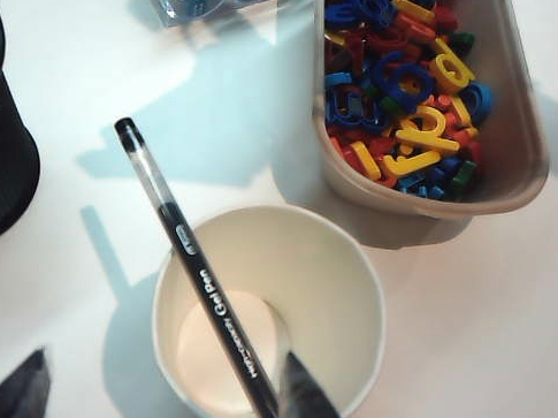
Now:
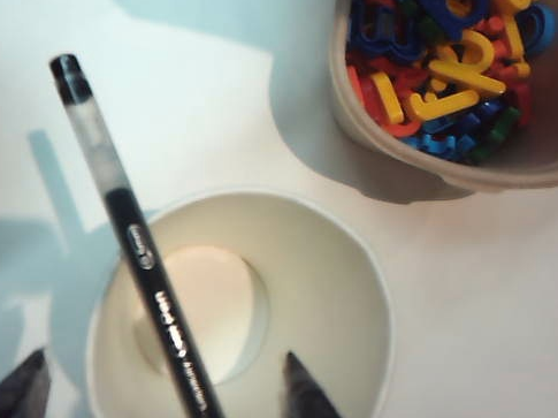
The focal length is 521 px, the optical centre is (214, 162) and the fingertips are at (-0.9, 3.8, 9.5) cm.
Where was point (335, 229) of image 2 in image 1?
[331, 232]
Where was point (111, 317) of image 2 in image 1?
[164, 320]
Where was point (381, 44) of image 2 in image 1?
[353, 119]
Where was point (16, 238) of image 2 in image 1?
[72, 291]
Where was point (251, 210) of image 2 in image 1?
[265, 232]
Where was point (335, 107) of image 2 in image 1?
[325, 171]
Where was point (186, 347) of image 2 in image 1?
[225, 309]
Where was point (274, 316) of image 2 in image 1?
[295, 347]
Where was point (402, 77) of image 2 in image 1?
[374, 143]
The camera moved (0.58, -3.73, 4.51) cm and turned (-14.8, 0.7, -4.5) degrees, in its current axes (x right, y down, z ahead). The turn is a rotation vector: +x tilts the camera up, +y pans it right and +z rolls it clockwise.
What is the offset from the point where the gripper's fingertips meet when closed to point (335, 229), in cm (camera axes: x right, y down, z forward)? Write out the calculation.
Match in image 1: (331, 232)
Lens distortion: small
With the camera's turn undone = (331, 232) rotated by (14.8, -0.7, 4.5) degrees = (323, 106)
Shift in y = 106 - 229 = -123 px
Pixels from centre = 106 - 162 = -56 px
Depth = (focal length * move down - pixels from centre * move ahead) / shift = (521 * (-3.73) - (-56) * 4.51) / (-123) = (-1943.33 - (-252.56)) / (-123) = -1690.77 / (-123) = 13.7 cm
Right of the camera = (x - centre x) * depth / focal length = (335 - 214) * 13.7 / 521 = 3.2 cm
Down from the camera = (y - centre y) * depth / focal length = (229 - 162) * 13.7 / 521 = 1.8 cm
From the fingertips = (right, down, depth) - fingertips = (3.2, 1.8, 13.7) - (-0.9, 3.8, 9.5) = (4.1, -2.0, 4.2) cm
Between the fingers? no
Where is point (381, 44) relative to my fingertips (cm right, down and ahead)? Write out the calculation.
Match in image 1: (353, 119)
Lens distortion: small
With the camera's turn undone = (353, 119) rotated by (14.8, -0.7, 4.5) degrees = (362, -10)
Shift in y = -10 - 44 = -54 px
Pixels from centre = -10 - 162 = -172 px
Depth = (focal length * move down - pixels from centre * move ahead) / shift = (521 * (-3.73) - (-172) * 4.51) / (-54) = (-1943.33 - (-775.72)) / (-54) = -1167.61 / (-54) = 21.6 cm
Right of the camera = (x - centre x) * depth / focal length = (381 - 214) * 21.6 / 521 = 6.9 cm
Down from the camera = (y - centre y) * depth / focal length = (44 - 162) * 21.6 / 521 = -4.9 cm
From the fingertips = (right, down, depth) - fingertips = (6.9, -4.9, 21.6) - (-0.9, 3.8, 9.5) = (7.8, -8.7, 12.1) cm
Between the fingers? no
